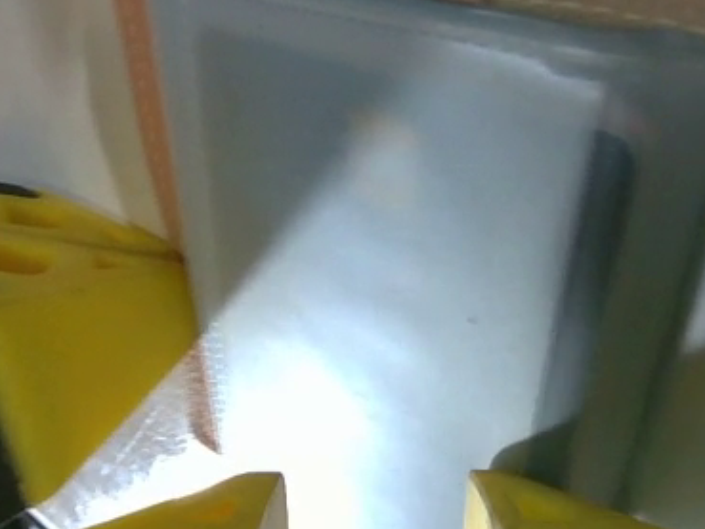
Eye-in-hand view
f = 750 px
> What's the z-distance of the spot at (56, 77) from the camera (cm)? Digits only.
13.5
> How far off is the spot at (4, 113) from whoever took this picture (cm)? Digits only.
15.4
> Estimate the camera's range to the spot at (342, 254). Give it in cm. Digits only.
8.6
> Along the viewing direction, how far away is the spot at (262, 260) (cm)? Digits only.
9.6
> Work out how far the spot at (579, 306) is from the camera's viewpoint. Give it in cm. Digits only.
7.1
> Give me the direct distance from the spot at (388, 434) to the spot at (690, 239). Give it in cm. Digits only.
4.4
> Distance from camera: which is greater, the spot at (388, 434) or the spot at (690, 239)?
spot at (388, 434)
> Compute the norm of the vector from the spot at (56, 77) to the spot at (4, 113). Give it in cm. Digits only.
2.6
